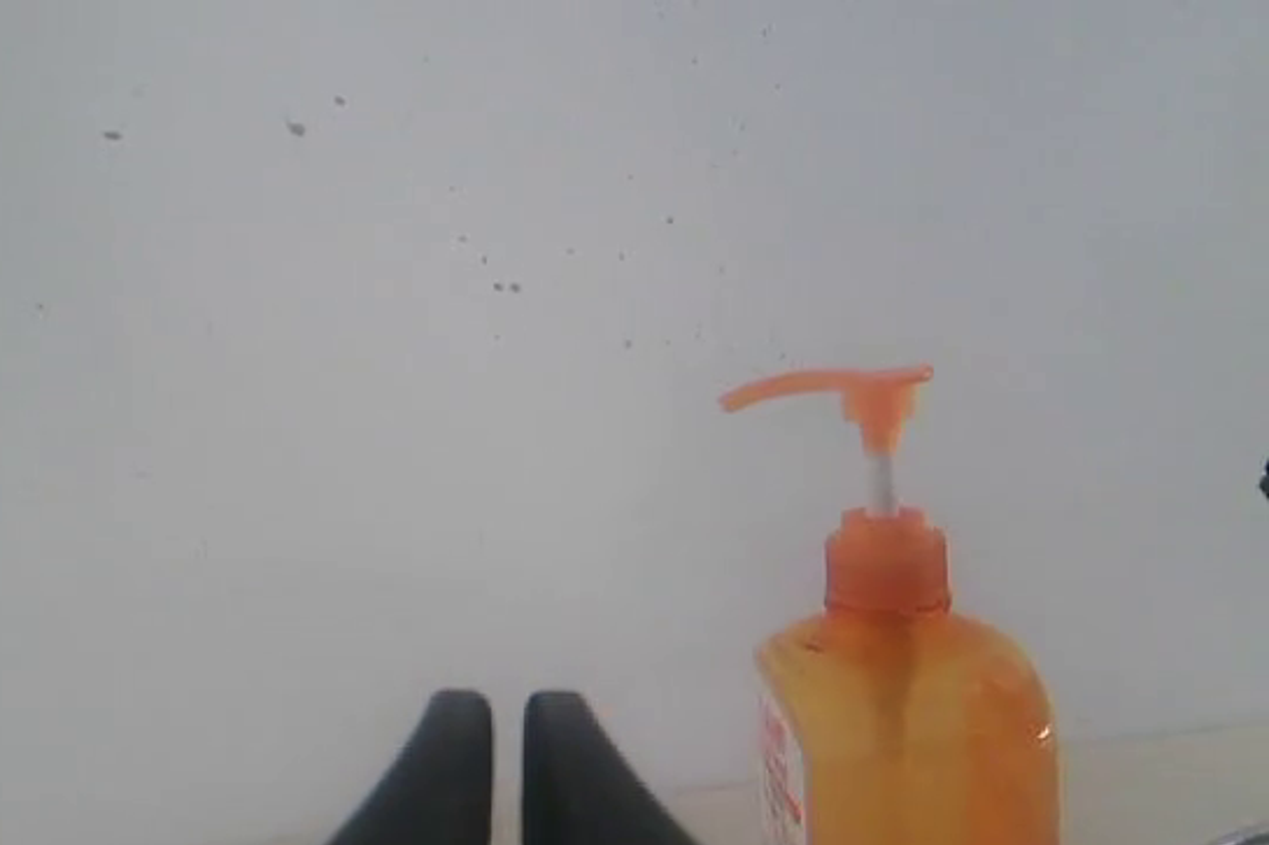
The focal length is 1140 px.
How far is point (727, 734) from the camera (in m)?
0.67
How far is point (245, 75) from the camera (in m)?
0.57
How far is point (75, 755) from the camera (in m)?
0.63
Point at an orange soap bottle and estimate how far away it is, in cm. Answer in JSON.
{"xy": [920, 771], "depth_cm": 33.4}
